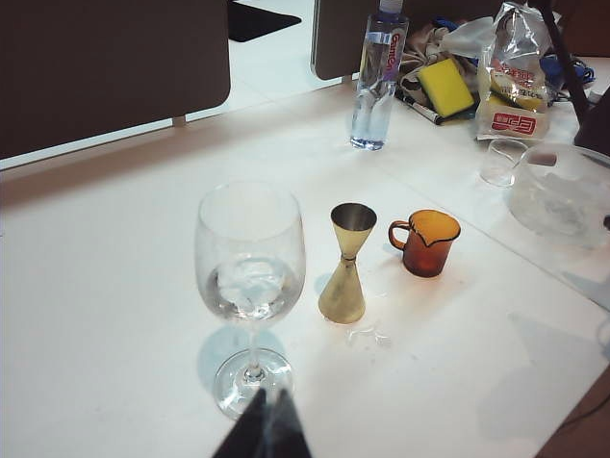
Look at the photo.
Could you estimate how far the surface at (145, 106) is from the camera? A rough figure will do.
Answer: Around 70 centimetres
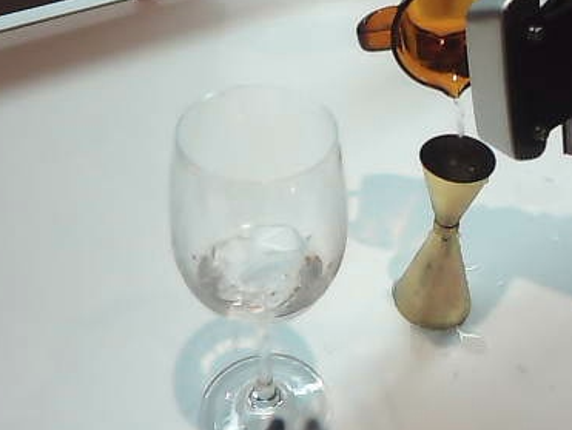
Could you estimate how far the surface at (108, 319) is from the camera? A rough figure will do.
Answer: Around 47 centimetres
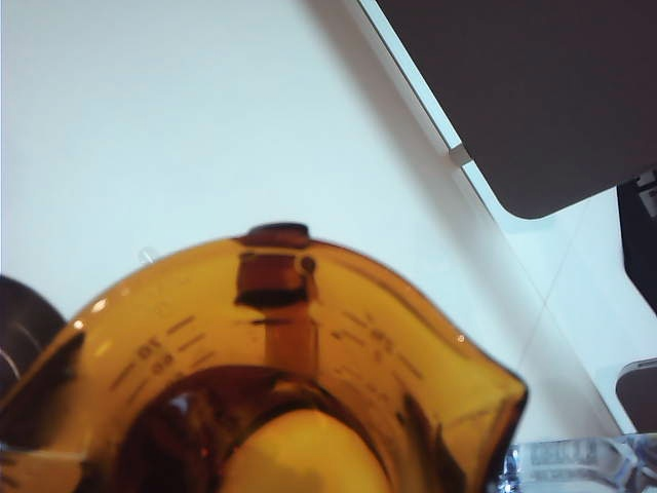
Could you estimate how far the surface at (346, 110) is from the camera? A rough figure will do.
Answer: Around 43 centimetres
